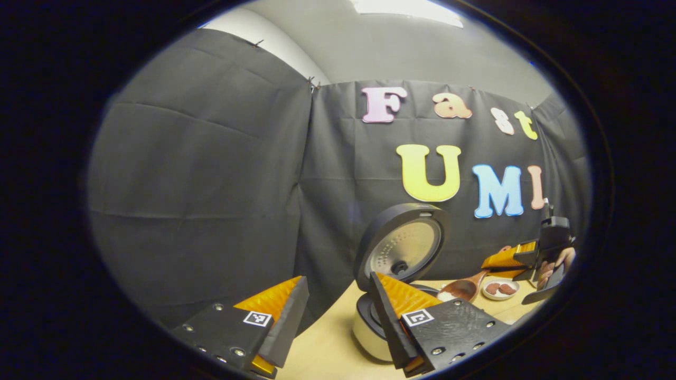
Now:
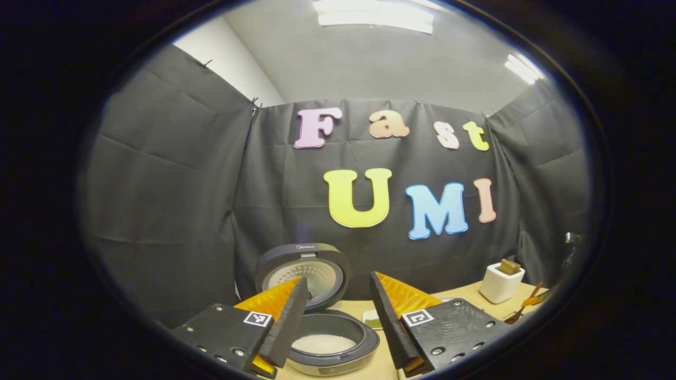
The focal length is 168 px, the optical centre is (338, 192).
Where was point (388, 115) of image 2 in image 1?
[450, 97]
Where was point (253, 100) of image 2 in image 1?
[310, 79]
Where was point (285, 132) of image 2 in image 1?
[352, 107]
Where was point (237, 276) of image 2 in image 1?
[298, 254]
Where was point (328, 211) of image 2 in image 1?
[401, 184]
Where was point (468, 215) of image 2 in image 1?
[523, 199]
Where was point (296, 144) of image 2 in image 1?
[364, 119]
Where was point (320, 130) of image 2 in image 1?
[387, 106]
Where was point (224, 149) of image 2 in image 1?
[289, 121]
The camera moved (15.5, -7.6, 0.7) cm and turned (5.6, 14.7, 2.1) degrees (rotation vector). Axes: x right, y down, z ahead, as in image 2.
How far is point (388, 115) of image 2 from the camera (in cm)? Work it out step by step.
Match in image 1: (450, 97)
Lens distortion: too large to triangulate
Depth ≈ 95.8 cm
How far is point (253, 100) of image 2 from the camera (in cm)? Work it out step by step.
Match in image 1: (310, 79)
Lens distortion: too large to triangulate
Depth ≈ 102.9 cm
